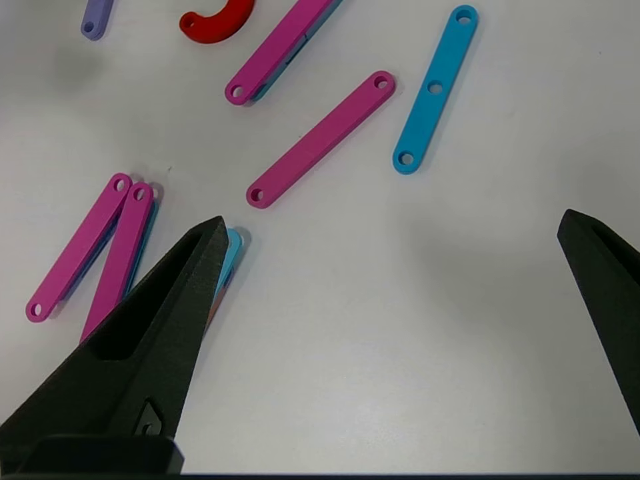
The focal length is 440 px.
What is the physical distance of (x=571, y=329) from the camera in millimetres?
230

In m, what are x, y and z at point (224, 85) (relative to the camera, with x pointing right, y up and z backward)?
(-0.071, 0.116, -0.335)

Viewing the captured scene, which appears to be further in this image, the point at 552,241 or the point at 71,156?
the point at 71,156

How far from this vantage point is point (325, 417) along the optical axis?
0.872ft

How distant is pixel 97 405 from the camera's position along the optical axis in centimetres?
7.1

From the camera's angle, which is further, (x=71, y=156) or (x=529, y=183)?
(x=71, y=156)

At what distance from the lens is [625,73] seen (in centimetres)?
24.4

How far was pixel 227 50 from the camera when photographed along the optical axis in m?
0.34

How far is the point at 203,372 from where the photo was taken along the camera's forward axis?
0.979 feet

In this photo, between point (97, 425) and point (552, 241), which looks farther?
point (552, 241)

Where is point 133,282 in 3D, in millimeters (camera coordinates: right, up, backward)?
(-135, -31, -329)

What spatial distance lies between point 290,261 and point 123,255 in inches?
4.90

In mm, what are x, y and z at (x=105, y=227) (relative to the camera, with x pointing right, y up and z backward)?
(-158, 9, -335)

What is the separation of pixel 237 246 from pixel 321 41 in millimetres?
158

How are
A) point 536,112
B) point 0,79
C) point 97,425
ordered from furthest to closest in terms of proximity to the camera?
point 0,79
point 536,112
point 97,425

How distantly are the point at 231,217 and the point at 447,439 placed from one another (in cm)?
20.1

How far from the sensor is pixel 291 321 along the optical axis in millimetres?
284

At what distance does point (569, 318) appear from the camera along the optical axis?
0.758 feet

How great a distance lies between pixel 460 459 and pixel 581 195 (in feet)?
0.55

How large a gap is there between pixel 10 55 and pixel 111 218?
211mm

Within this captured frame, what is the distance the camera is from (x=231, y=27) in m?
0.33

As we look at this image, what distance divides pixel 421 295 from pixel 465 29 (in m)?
0.17

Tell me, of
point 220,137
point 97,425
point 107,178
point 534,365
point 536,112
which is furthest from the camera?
point 107,178
